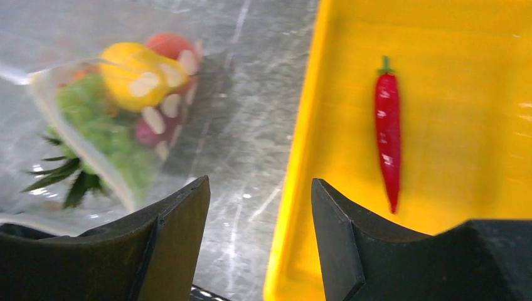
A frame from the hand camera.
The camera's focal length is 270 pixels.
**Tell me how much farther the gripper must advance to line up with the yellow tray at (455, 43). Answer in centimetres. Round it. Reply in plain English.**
Approximately 23 cm.

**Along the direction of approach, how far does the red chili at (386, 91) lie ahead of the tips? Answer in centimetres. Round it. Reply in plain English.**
About 17 cm.

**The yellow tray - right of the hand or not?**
Yes

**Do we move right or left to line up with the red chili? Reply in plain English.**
Hmm, right.

